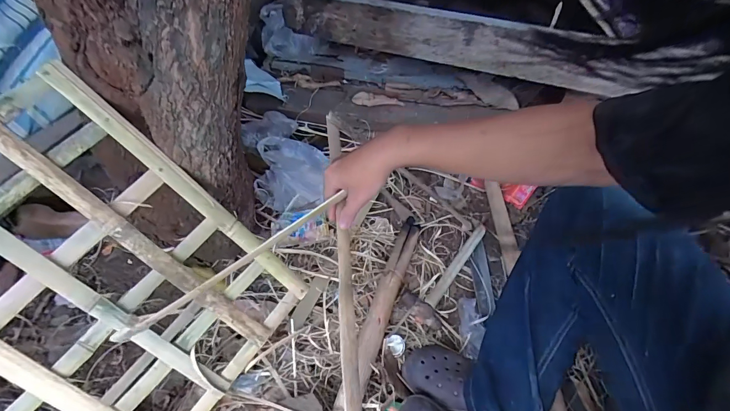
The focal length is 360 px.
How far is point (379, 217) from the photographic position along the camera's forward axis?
34.83 inches

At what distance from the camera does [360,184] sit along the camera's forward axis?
0.45 m

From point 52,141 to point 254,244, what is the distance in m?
0.48

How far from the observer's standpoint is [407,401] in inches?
23.39

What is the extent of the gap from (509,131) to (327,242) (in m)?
0.54

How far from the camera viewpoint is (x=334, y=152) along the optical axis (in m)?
0.59

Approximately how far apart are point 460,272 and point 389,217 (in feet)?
0.71

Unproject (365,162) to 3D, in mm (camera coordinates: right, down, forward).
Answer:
(0, -52, 436)

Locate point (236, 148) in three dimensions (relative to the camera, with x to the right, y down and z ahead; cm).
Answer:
(-22.8, -10.0, 63.3)

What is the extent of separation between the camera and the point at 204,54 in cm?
46.9

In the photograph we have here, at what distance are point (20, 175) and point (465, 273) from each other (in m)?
0.80

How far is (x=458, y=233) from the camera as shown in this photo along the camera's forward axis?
89.8 centimetres

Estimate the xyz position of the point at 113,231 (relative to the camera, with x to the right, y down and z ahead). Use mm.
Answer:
(-361, 38, 514)

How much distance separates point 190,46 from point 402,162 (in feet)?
1.02

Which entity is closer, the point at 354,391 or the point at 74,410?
the point at 354,391

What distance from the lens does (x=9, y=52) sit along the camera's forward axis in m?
0.68

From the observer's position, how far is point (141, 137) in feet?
1.80

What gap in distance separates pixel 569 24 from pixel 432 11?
0.32 m

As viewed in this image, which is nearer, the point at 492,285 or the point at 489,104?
the point at 492,285

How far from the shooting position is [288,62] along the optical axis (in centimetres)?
112.0

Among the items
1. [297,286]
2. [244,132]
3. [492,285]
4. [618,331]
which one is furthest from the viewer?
[244,132]

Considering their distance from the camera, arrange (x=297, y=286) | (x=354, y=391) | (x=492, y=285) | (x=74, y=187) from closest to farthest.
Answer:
1. (x=354, y=391)
2. (x=74, y=187)
3. (x=297, y=286)
4. (x=492, y=285)

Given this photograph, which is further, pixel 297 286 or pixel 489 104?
pixel 489 104
